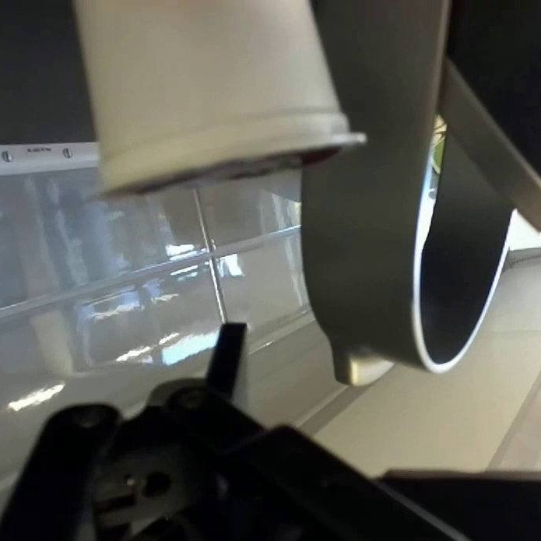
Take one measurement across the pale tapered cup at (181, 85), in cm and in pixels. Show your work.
Real size ~ 3.9 cm
Edges: (90, 99), (327, 64)
Apparent size = sqrt((327 - 90)**2 + (99 - 64)**2) = 240 px
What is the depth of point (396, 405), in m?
0.704
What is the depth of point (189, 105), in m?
0.083
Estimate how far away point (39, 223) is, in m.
0.393
